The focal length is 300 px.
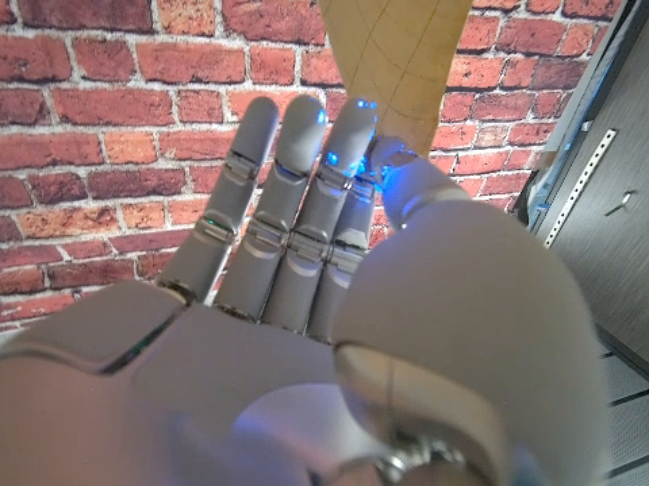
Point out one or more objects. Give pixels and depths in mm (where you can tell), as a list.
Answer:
- paper [402, 61]
- brick wall [30, 123]: 490 mm

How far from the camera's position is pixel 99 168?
55.9 cm

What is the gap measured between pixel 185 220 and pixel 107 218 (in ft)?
0.508

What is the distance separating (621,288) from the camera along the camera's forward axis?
5.341ft

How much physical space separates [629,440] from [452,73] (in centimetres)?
155.3

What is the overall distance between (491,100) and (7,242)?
3.649ft

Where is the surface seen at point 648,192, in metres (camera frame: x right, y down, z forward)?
(1.495, -0.214, 1.503)

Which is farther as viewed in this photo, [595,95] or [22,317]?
[595,95]

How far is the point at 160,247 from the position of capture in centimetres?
69.0

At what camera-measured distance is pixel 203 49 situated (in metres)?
0.521

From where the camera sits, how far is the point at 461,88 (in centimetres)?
72.4

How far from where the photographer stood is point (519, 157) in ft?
2.965

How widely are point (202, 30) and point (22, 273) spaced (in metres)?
0.608

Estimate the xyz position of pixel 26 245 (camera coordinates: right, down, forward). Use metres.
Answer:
(-0.620, 0.004, 0.585)

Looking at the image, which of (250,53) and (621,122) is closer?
(250,53)

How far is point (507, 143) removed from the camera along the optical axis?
0.860 metres

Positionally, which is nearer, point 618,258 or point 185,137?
point 185,137

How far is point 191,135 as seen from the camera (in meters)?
0.582
